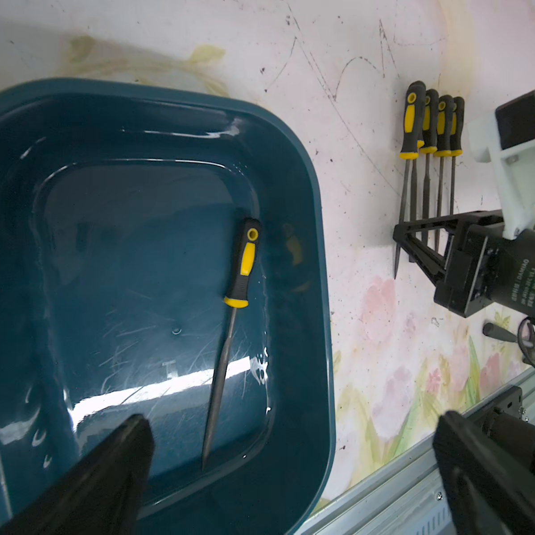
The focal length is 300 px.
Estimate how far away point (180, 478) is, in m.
0.212
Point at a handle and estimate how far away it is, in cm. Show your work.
Position in the image: (236, 299)
Endpoints: (234, 307), (250, 218)
Apparent span = √((250 − 234)² + (307 − 218)²) = 90 px
True span ≈ 6.1 cm
Depth = focal length × true span / apparent span = 300 × 6.1 / 90 = 20.3 cm
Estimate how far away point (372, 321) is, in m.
0.315
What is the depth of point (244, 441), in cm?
23.8
